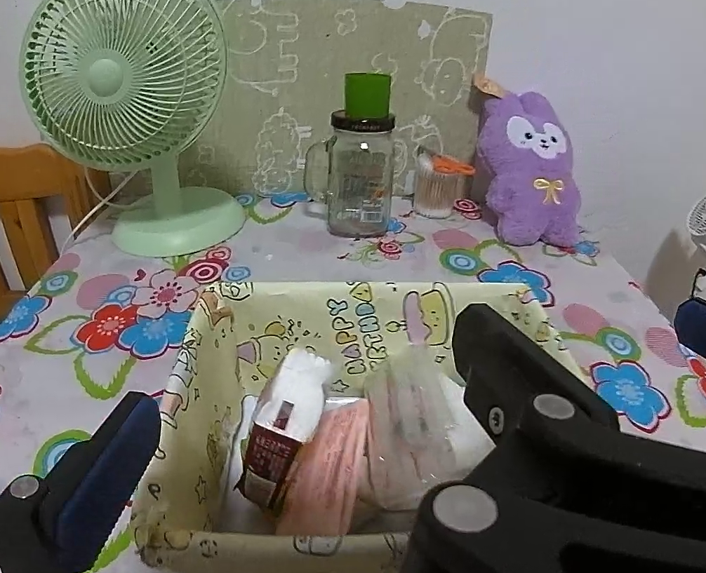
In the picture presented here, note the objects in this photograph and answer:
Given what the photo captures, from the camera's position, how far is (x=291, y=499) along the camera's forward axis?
0.605ft

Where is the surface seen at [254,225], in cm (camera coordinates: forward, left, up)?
(52.3, 12.2, 7.5)

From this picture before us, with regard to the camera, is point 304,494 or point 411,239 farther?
point 411,239

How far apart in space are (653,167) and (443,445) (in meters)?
0.718

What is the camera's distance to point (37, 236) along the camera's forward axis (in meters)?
0.579

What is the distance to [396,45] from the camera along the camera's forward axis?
20.05 inches

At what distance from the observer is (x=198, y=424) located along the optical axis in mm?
183

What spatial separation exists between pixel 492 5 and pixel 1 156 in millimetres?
772

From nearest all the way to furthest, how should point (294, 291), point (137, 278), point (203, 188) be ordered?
point (294, 291)
point (137, 278)
point (203, 188)

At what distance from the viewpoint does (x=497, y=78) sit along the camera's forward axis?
53.8 cm

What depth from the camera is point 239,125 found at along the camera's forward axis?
0.556m

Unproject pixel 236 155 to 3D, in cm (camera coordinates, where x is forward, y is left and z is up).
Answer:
(58.0, 16.5, 18.6)

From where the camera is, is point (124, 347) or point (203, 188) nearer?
point (124, 347)

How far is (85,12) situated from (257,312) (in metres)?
0.312

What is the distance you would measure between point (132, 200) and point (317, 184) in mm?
278

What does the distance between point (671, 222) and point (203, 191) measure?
2.766ft

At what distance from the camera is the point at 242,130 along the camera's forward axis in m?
0.560

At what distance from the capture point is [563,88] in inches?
21.44

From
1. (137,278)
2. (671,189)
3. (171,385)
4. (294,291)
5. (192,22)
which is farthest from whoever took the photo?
(671,189)

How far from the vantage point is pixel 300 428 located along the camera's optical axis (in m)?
0.161

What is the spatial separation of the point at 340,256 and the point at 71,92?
324mm

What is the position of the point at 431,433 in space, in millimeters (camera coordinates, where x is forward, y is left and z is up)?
(188, -36, -67)

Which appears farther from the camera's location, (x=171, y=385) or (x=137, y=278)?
(x=137, y=278)
